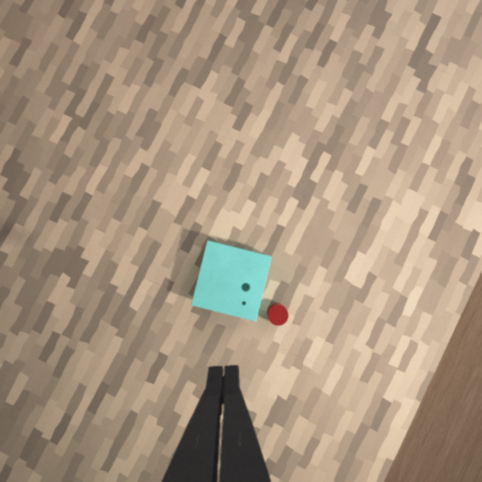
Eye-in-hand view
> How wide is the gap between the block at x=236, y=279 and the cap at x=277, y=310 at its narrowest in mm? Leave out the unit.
13
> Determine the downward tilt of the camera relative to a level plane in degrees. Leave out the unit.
88
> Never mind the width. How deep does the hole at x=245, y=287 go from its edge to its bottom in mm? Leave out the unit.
9
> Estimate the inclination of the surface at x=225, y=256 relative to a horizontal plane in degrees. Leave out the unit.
0
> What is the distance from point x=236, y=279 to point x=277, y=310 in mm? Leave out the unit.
59
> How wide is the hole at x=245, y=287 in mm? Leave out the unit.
9
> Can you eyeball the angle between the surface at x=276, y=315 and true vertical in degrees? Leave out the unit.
90
